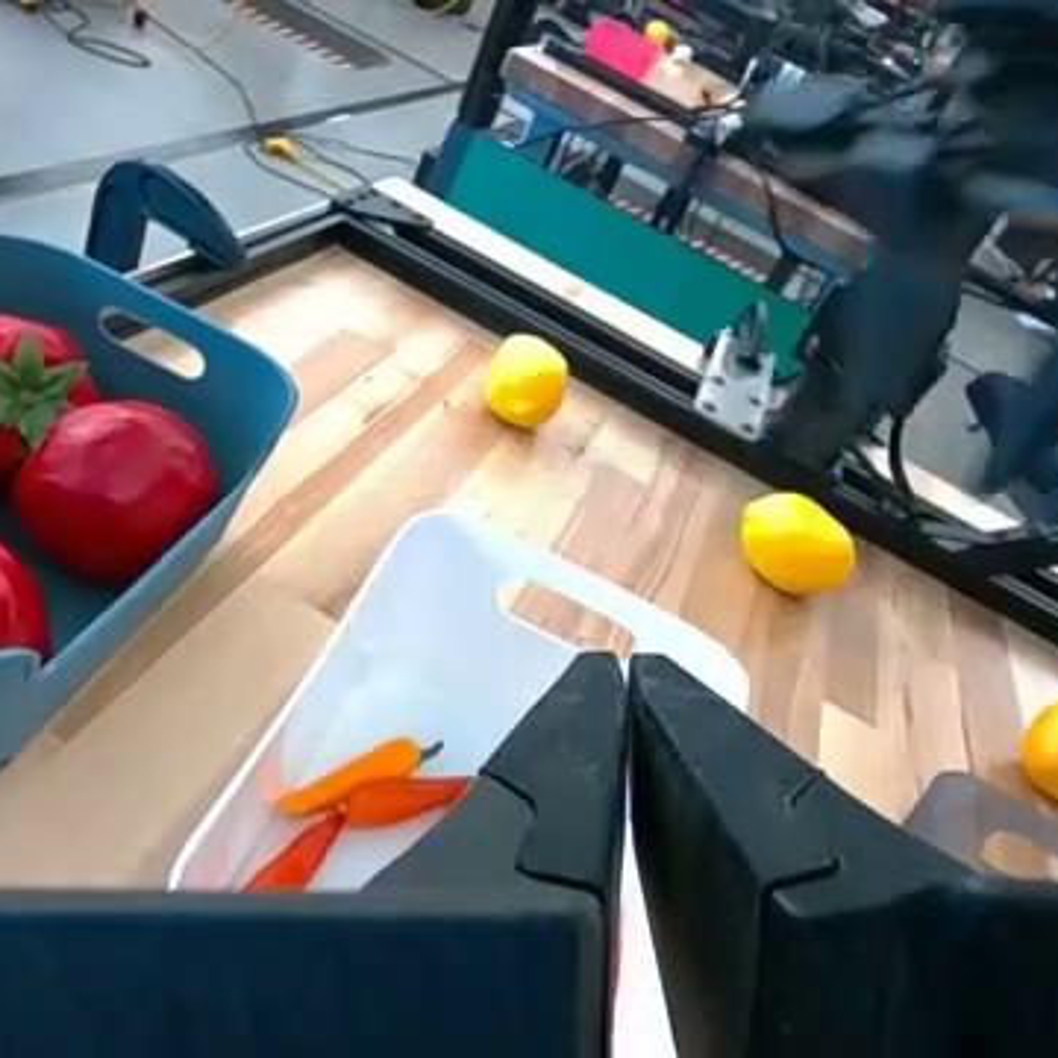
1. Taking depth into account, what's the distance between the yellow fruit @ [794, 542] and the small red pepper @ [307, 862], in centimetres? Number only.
34.5
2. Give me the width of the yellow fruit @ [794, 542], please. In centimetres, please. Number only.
7.0
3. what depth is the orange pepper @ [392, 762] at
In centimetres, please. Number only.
33.9
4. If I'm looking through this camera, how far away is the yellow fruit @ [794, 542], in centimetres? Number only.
55.0
